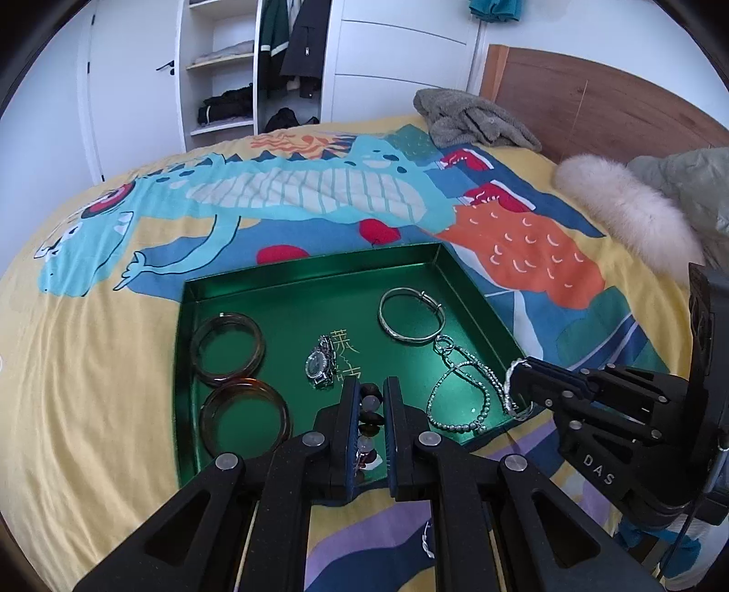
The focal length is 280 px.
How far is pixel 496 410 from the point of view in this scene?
225mm

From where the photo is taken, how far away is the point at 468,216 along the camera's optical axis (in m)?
0.431

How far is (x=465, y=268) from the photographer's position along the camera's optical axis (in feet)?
1.097

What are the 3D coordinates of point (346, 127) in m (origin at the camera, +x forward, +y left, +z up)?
(0.845, 0.090, 0.650)

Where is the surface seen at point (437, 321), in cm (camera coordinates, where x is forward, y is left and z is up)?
(28.8, -6.9, -1.2)

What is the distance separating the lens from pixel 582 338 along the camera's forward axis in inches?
10.28

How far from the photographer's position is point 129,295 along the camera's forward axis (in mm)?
256

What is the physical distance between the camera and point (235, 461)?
6.5cm

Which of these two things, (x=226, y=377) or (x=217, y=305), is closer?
(x=226, y=377)

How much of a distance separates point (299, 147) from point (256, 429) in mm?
714

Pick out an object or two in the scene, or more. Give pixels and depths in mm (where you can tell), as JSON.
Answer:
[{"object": "green tray", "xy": [315, 269], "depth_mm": 296}, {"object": "fur-trimmed coat", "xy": [629, 210]}, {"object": "wooden headboard", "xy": [592, 100]}, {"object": "silver chain necklace", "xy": [460, 392]}, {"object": "grey garment", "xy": [469, 119], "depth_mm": 551}, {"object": "twisted silver bangle", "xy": [510, 392]}]

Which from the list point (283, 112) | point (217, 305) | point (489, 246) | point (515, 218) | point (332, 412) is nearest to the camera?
point (332, 412)

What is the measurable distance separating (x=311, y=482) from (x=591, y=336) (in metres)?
0.341

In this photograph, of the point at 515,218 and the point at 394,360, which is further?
the point at 515,218

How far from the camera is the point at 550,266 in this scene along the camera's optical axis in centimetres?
32.5

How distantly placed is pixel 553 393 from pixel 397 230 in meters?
0.294

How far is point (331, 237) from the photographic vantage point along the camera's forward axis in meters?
0.354

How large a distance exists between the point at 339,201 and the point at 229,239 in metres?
0.181
